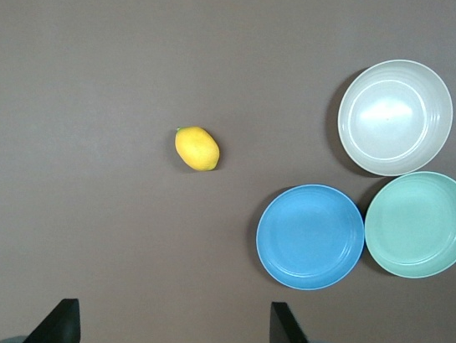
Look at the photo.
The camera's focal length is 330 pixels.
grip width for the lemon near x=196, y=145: 2.8 inches
